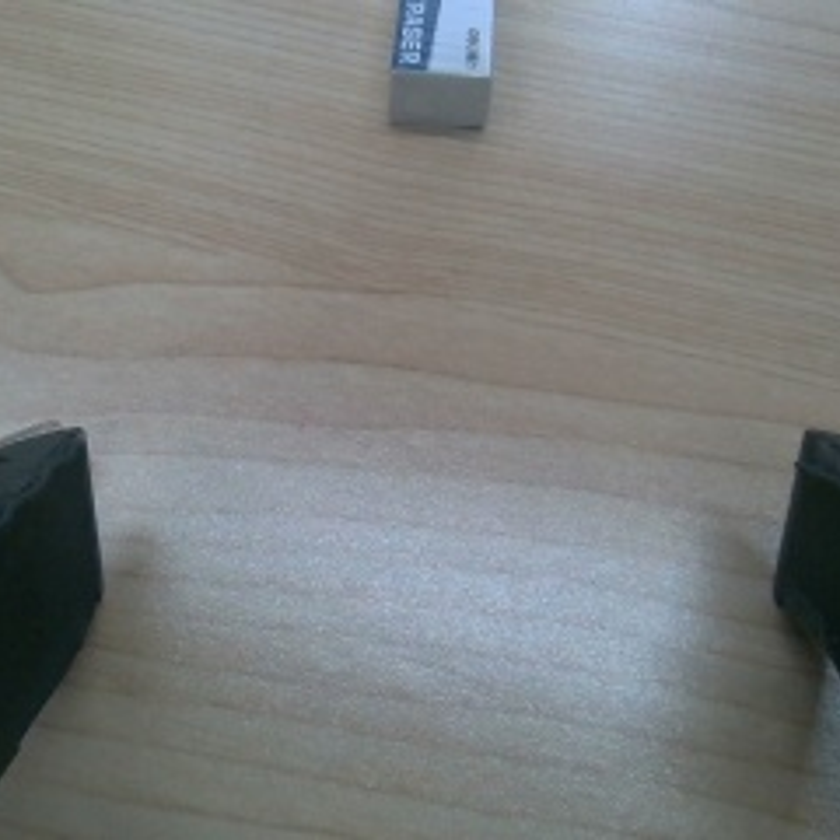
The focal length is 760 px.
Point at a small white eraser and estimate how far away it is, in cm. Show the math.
Location: (449, 68)
Edges: (393, 64), (491, 64)
Span in pixels = 491 - 393 = 98 px
True span ≈ 1.7 cm
Depth = focal length * true span / span in pixels = 760 * 1.7 / 98 = 13.2 cm
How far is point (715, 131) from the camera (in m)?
0.137
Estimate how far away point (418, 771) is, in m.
0.089
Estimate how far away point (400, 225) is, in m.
0.127
